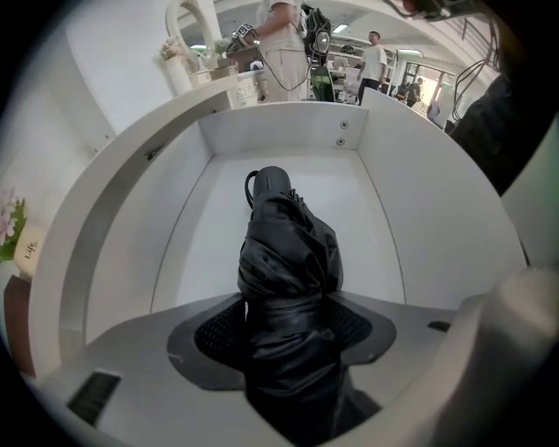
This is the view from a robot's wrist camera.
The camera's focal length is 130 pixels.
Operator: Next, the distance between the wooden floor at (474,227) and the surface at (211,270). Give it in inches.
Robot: I don't see the wooden floor anywhere in the frame.
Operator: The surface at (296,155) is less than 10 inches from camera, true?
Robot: yes
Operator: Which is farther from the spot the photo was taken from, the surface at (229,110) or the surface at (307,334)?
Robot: the surface at (229,110)
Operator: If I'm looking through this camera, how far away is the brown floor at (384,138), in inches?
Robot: This image doesn't seem to have a brown floor in it.
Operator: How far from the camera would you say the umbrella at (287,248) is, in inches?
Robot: 3.5 inches
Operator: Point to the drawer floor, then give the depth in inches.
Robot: (371,228), 5.6 inches
